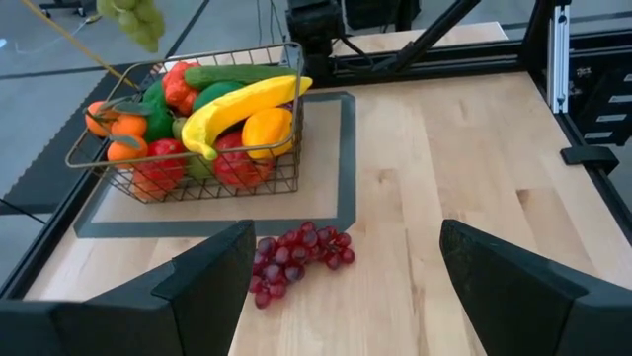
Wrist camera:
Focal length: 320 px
To extend this photo's scene beyond the gripper, continuing away from the cucumber seen at x=247, y=74, should I add canvas on the right or left edge? Answer: Right
From the wrist camera's view, if the gripper slides right, is it moving away from or toward the cucumber seen at x=247, y=74? Answer: Away from
